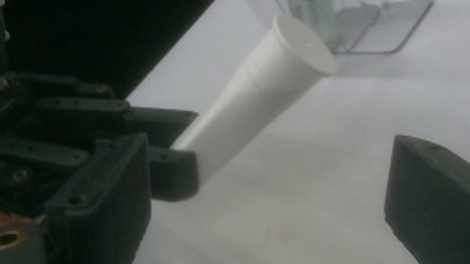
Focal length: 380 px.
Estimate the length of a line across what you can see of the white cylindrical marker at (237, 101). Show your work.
Physical size: about 6.9 cm
Opposite edges: (181, 149), (316, 36)
Apparent size = sqrt((316 - 181)^2 + (149 - 36)^2) = 176 px
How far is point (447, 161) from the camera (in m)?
0.079
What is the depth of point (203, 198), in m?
0.291
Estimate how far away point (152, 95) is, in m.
0.497
